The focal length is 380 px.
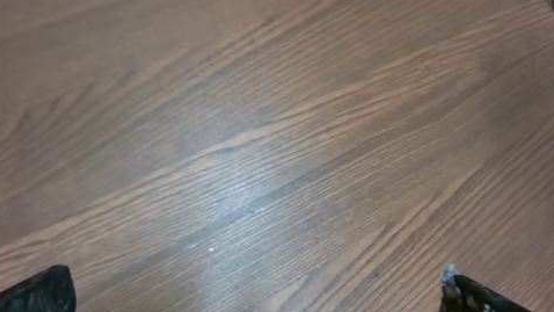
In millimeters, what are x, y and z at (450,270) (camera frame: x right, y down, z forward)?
(189, 125, 416)

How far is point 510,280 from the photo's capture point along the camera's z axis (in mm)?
427

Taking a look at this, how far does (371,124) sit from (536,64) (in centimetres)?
28.0

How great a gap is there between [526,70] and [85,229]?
588 millimetres

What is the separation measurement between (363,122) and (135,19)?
0.293 m

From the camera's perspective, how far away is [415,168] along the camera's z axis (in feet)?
1.461

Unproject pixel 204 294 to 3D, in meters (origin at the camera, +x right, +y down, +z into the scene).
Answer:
(-0.070, 0.132, 0.357)

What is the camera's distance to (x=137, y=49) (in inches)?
16.52

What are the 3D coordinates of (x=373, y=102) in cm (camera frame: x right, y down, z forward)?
(11.7, -6.5, 46.2)

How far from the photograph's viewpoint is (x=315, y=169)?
41.9cm

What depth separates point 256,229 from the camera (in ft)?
1.266

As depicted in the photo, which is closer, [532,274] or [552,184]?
[532,274]

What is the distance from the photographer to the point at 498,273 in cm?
42.7

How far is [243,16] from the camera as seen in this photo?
46.2 centimetres

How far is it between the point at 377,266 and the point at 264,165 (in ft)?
0.523

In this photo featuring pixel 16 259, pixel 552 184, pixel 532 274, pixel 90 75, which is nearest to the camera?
pixel 16 259

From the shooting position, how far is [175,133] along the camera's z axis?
0.399 m

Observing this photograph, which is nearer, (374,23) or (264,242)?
(264,242)

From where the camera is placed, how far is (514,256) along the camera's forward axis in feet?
1.433

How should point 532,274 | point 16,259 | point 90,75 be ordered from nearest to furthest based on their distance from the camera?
1. point 16,259
2. point 90,75
3. point 532,274

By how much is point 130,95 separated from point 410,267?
35.4 cm

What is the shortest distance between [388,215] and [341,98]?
0.146m

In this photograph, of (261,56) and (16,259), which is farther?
(261,56)
